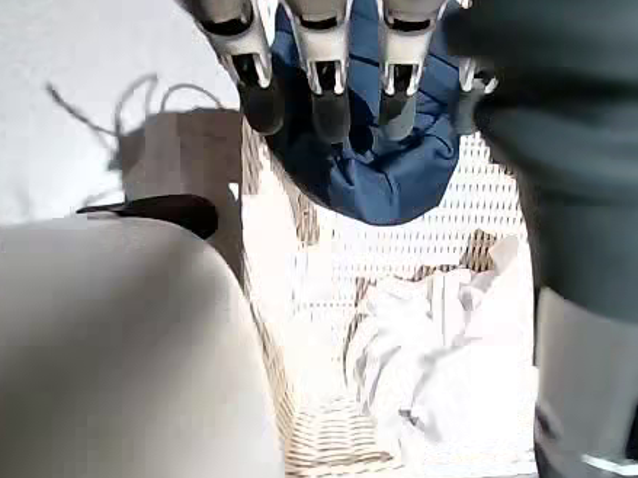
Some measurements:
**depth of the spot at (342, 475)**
About 0.34 metres.

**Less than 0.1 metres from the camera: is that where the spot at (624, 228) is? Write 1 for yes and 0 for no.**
1

